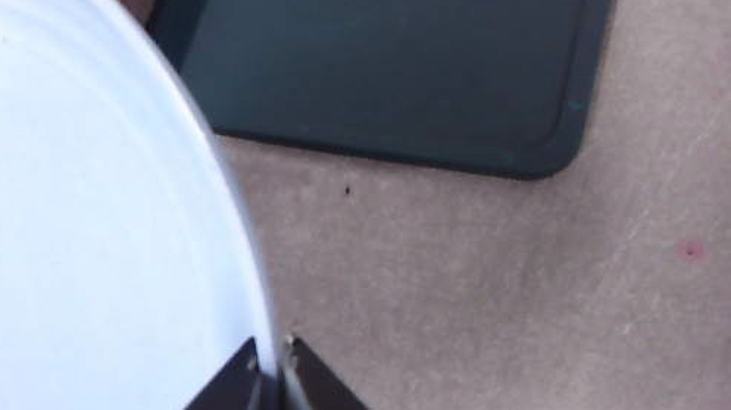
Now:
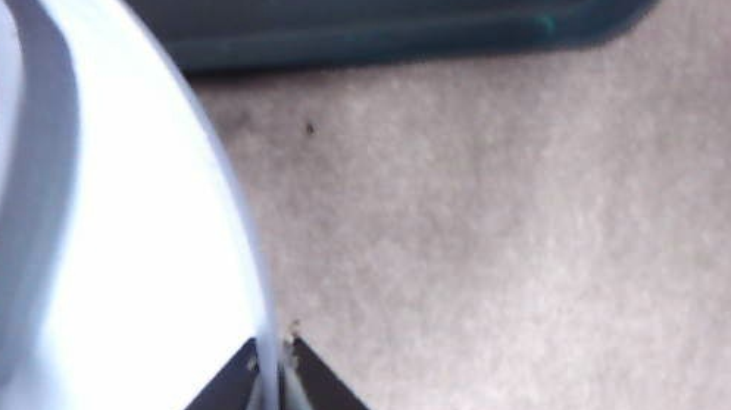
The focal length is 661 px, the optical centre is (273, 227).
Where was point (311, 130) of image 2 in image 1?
[348, 191]
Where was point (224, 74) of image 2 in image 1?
[296, 145]
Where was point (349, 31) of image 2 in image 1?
[388, 138]
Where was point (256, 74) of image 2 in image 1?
[318, 150]
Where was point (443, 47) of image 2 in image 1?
[444, 159]
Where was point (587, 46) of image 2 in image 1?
[527, 177]
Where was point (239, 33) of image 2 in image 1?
[314, 123]
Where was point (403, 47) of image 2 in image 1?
[420, 154]
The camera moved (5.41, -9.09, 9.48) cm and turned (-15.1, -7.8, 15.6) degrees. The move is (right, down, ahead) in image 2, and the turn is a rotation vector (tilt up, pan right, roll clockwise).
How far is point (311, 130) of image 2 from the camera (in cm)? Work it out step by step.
Same point in image 1: (348, 191)
Lens distortion: small
Without the rotation = (348, 191) rotated by (15.1, 7.8, -15.6) degrees = (409, -26)
Parallax in y = -26 − 130 = -156 px
Pixels from centre = -26 − 227 = -253 px
Depth = (focal length × move down − pixels from centre × move ahead) ÷ parallax = (661 × (-9.09) − (-253) × 9.48) ÷ (-156) = (-6008.49 − (-2398.44)) ÷ (-156) = -3610.05 ÷ (-156) = 23.1 cm
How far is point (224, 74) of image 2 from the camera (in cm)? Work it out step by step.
Same point in image 1: (296, 145)
Lens distortion: small
Without the rotation = (296, 145) rotated by (15.1, 7.8, -15.6) degrees = (341, -59)
Parallax in y = -59 − 74 = -133 px
Pixels from centre = -59 − 227 = -286 px
Depth = (focal length × move down − pixels from centre × move ahead) ÷ parallax = (661 × (-9.09) − (-286) × 9.48) ÷ (-133) = (-6008.49 − (-2711.28)) ÷ (-133) = -3297.21 ÷ (-133) = 24.8 cm
